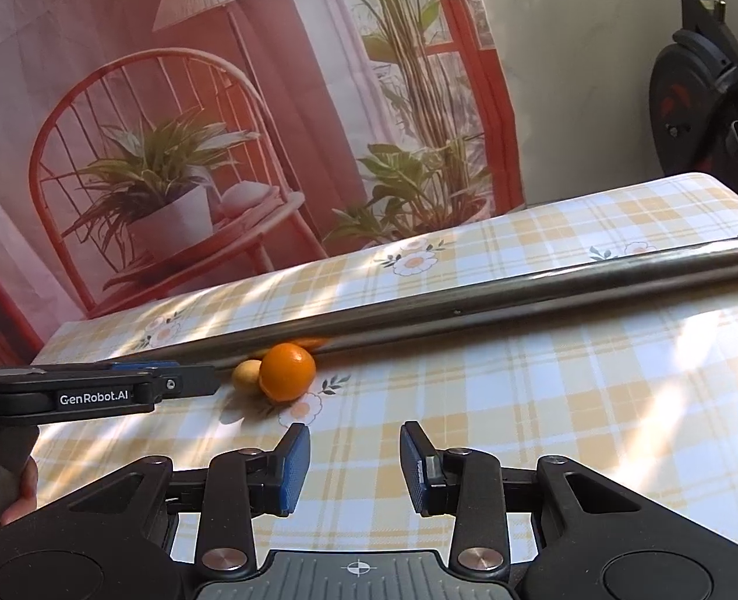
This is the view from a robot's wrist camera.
(1) Quick one: the surface at [438, 144] nearer the lens than the surface at [231, 217]?
Solution: Nope.
(2) Quick one: the surface at [551, 464] nearer the lens than the surface at [168, 409]?
Solution: Yep.
(3) Quick one: the surface at [569, 125] nearer the lens than the surface at [630, 474]?
Solution: Nope.
(4) So how far away from us is the surface at [468, 168] in this picture? I need it in mm.
Solution: 830
(5) Distance from the surface at [468, 168] to the surface at [168, 409]? I need it in mm.
Solution: 721
